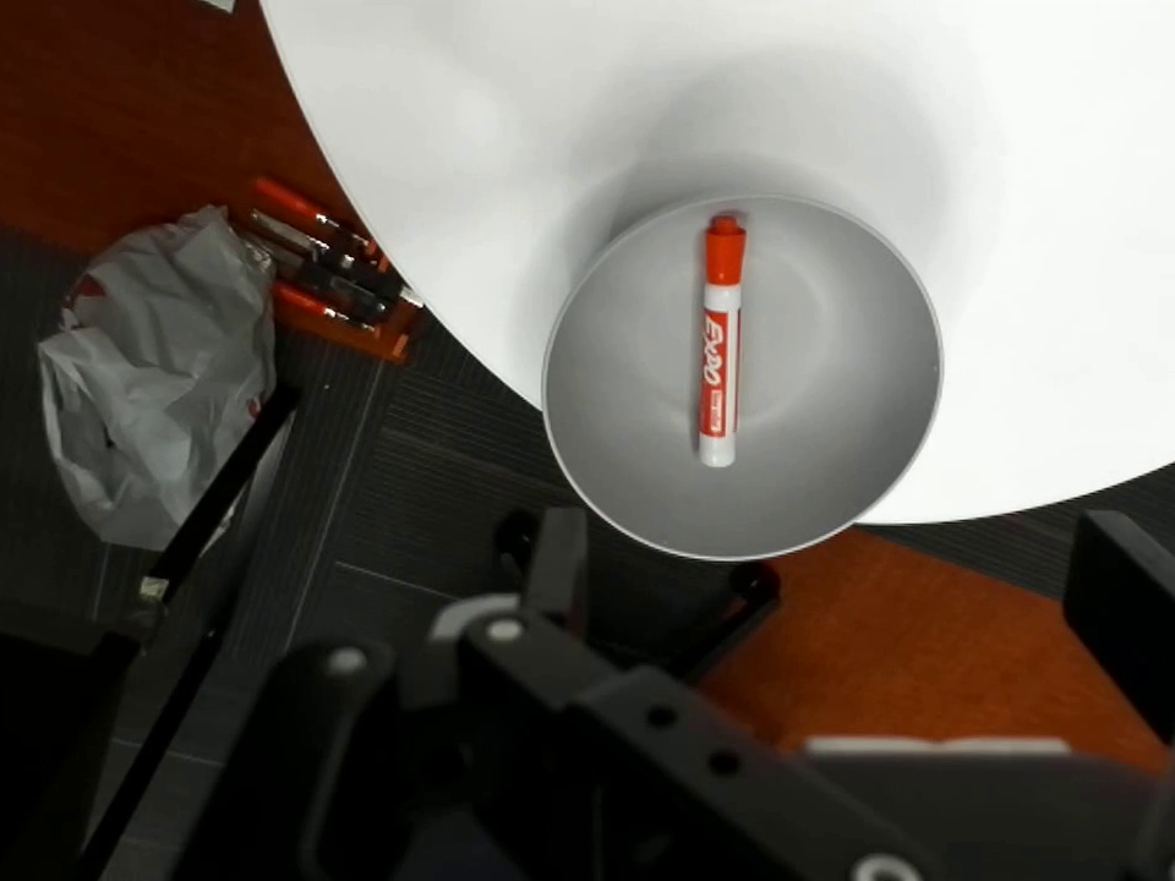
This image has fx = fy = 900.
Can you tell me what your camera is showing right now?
A red and white Expo marker lies in a grey bowl at the edge of a white table, with a plastic bag and some tools off to the left.
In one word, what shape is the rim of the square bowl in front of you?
Round
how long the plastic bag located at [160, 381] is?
342 mm
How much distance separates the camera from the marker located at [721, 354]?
412 mm
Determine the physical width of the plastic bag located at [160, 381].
234 mm
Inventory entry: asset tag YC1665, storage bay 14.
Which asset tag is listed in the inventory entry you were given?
The asset tag listed is YC1665.
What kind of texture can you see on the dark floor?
The dark floor has fine, parallel ribbed lines.
